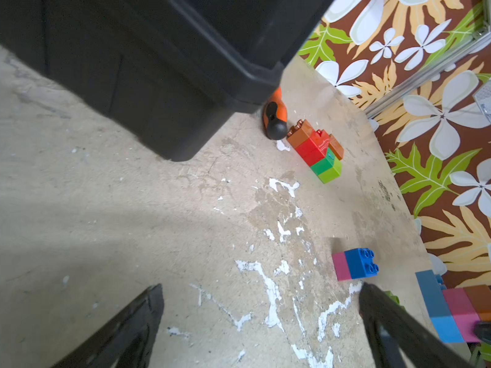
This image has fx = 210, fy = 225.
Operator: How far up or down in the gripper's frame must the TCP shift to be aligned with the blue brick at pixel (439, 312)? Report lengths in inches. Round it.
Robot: The TCP, moving up or down in the gripper's own frame to center on the blue brick at pixel (439, 312), needs to go 5 in down.
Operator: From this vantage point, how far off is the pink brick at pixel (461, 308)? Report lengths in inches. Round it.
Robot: In this image, the depth of the pink brick at pixel (461, 308) is roughly 8 in.
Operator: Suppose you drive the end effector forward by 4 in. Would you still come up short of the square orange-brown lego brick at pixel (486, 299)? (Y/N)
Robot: N
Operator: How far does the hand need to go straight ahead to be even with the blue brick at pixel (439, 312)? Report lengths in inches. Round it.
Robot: The remaining forward travel before the fingers are even with the blue brick at pixel (439, 312) is 3 in.
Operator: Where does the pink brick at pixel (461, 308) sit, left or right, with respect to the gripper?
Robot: In this image, the pink brick at pixel (461, 308) sits on the gripper's right.
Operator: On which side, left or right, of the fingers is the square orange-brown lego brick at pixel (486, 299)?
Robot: From the hand's current position, the square orange-brown lego brick at pixel (486, 299) is to the right.
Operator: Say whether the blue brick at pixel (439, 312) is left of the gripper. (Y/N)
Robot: N
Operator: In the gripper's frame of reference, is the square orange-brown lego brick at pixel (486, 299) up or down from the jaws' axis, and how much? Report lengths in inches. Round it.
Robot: To line the gripper up with the square orange-brown lego brick at pixel (486, 299) in its own frame, it must move 4 in down.
